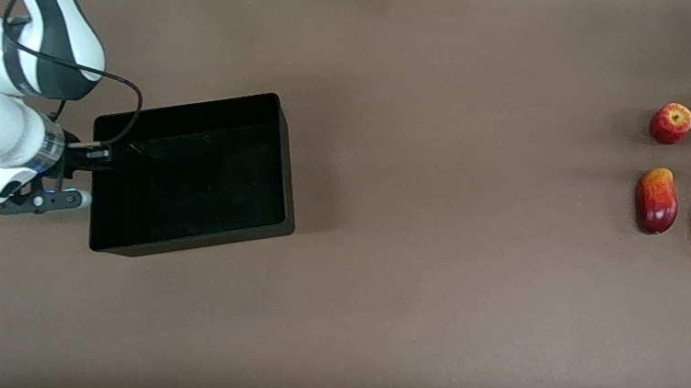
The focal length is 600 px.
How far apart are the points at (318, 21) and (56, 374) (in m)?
0.79
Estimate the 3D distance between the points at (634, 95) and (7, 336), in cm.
120.4
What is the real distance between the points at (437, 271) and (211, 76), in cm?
58.9
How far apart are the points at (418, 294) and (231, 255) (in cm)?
34.0
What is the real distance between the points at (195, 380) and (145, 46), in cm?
66.0
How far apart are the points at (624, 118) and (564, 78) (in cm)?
13.8
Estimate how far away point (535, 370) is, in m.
1.00
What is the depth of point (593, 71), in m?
1.19
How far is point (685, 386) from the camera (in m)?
0.99
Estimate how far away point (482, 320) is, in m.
1.03
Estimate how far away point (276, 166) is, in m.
1.11
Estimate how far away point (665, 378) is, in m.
1.00
